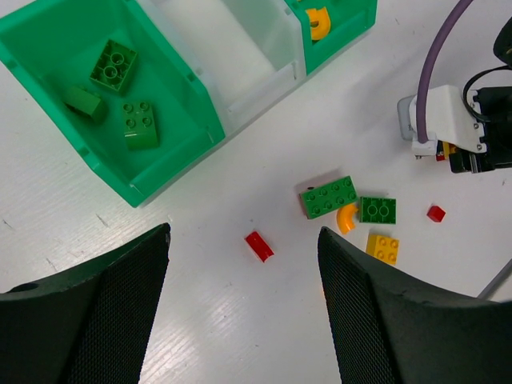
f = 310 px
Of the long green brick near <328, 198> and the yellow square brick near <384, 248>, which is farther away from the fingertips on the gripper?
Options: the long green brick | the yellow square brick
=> the yellow square brick
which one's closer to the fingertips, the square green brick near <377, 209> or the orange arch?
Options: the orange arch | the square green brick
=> the square green brick
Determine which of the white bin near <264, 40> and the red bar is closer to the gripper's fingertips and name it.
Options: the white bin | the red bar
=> the red bar
